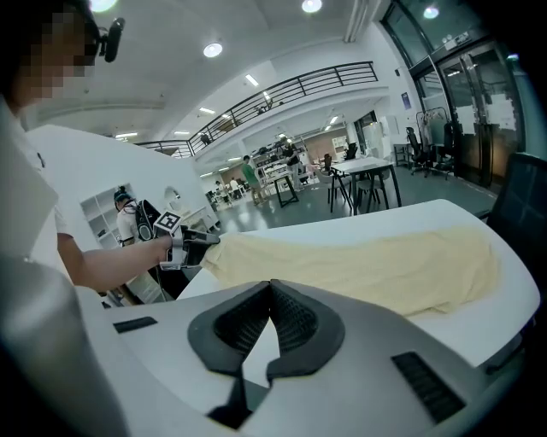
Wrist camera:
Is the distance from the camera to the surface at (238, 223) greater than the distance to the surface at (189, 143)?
no
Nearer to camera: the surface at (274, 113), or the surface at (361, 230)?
the surface at (361, 230)
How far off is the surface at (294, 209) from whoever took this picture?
2.87 meters
